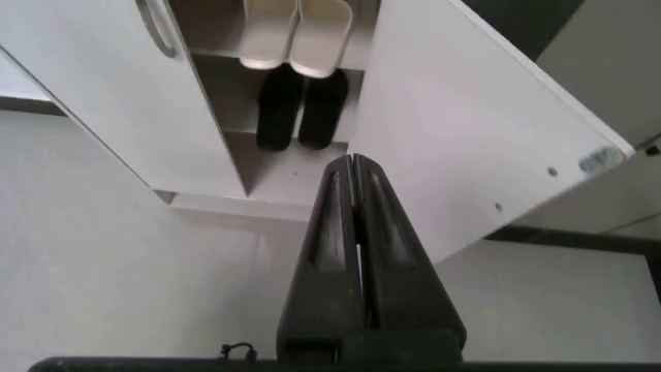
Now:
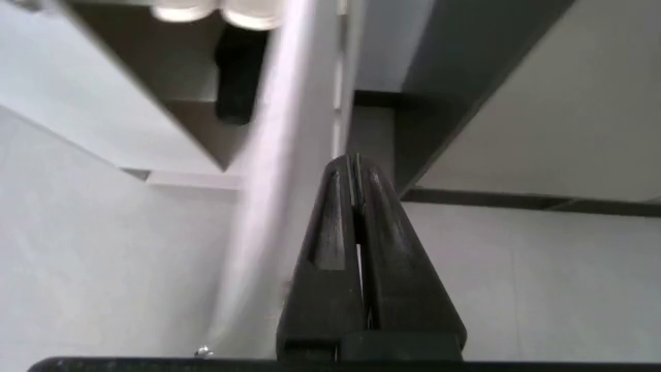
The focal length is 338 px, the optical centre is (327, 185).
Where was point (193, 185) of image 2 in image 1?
[212, 210]
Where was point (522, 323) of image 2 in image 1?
[507, 345]
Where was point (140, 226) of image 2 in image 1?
[161, 246]
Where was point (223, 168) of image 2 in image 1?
[247, 192]
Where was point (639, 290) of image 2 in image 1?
[607, 316]
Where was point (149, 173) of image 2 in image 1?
[174, 195]
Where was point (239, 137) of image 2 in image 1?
[265, 165]
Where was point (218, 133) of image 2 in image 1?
[244, 163]
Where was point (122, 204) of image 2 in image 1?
[145, 224]
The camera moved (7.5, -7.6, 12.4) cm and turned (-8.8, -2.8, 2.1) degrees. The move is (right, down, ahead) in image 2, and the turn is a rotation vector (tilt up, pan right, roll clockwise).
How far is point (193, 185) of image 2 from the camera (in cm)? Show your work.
In image 1: (212, 210)
Lens distortion: small
Without the rotation = (212, 210) rotated by (8.8, 2.8, -2.1) degrees = (230, 162)
Parallax in x = 230 − 193 = 37 px
Pixels from centre = 230 − 327 = -97 px
Depth = (focal length × move right − pixels from centre × move ahead) ÷ parallax = (338 × 7.5 − (-97) × 12.4) ÷ 37 = (2535 − (-1202.8)) ÷ 37 = 3737.8 ÷ 37 = 101.0 cm
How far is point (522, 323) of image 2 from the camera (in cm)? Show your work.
In image 1: (507, 345)
Lens distortion: small
Without the rotation = (507, 345) rotated by (8.8, 2.8, -2.1) degrees = (522, 282)
Parallax in y = 282 − 323 = -41 px
Pixels from centre = 282 − 185 = 97 px
Depth = (focal length × move down − pixels from centre × move ahead) ÷ parallax = (338 × (-7.6) − 97 × 12.4) ÷ (-41) = (-2568.8 − 1202.8) ÷ (-41) = -3771.6 ÷ (-41) = 92.0 cm
